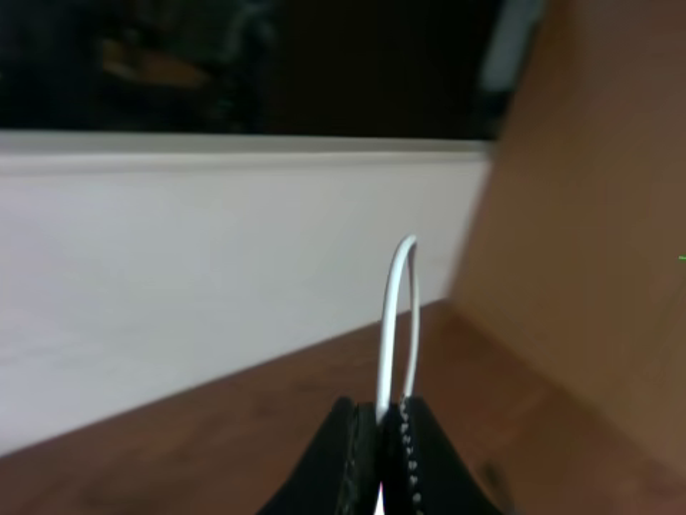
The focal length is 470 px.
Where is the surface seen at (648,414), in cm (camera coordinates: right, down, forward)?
(55.9, 28.7, 80.1)

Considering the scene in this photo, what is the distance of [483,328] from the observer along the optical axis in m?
1.039

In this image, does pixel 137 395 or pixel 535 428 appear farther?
pixel 535 428

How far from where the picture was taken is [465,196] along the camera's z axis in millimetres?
977

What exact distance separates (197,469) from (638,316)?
2.475 feet

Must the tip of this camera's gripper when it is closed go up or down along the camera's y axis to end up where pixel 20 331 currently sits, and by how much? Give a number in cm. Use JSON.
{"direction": "down", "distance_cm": 4.5}

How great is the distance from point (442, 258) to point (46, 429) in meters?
0.771

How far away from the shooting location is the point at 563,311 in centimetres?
89.1

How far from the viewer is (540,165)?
34.52 inches

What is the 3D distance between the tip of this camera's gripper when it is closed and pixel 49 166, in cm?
48.8

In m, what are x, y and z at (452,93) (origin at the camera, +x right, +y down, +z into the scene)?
(0.219, -0.327, 0.913)

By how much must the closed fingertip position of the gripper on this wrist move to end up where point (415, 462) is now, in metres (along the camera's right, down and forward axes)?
(0.004, -0.003, -0.027)

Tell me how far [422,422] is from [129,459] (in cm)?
63.9

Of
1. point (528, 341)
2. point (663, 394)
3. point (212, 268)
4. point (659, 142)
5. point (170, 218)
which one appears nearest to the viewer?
point (170, 218)

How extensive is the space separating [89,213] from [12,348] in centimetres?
16.9

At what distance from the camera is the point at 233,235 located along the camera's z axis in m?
0.643

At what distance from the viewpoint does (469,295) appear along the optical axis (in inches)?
41.59

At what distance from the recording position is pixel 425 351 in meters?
0.936

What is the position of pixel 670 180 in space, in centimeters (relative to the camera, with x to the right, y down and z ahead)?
(53.7, -12.5, 71.4)

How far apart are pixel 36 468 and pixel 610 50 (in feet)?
3.369

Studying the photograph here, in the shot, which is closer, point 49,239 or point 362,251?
point 49,239

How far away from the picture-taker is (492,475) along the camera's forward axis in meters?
0.698

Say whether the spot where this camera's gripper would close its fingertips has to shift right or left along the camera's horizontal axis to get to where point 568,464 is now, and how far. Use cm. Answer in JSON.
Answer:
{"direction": "right", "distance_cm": 37.1}

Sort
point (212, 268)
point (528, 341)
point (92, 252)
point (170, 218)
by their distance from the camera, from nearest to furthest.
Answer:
point (92, 252) < point (170, 218) < point (212, 268) < point (528, 341)

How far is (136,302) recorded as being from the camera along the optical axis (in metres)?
0.595

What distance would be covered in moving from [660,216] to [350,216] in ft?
1.707

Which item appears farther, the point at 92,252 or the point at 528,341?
the point at 528,341
